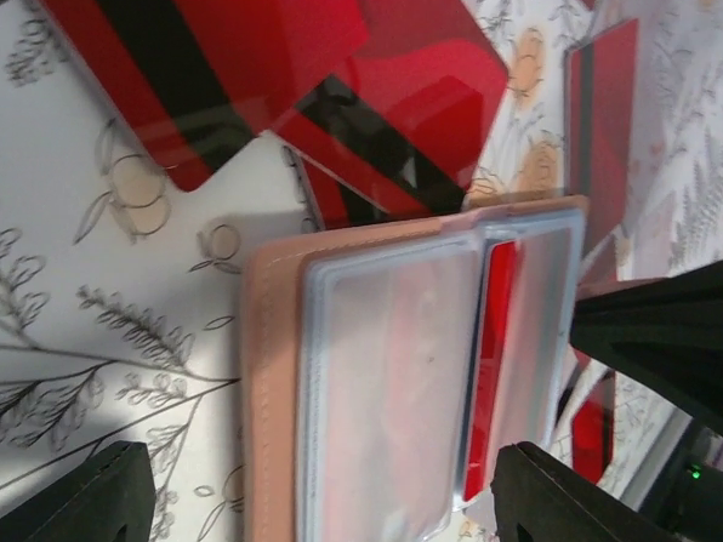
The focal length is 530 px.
The lateral offset of the red VIP card at (204, 61) from the gripper fingertips is 2.1 cm left.
Moving straight along its axis, the tool tip reaches the level of the red VIP card at (204, 61) after 2.2 cm.
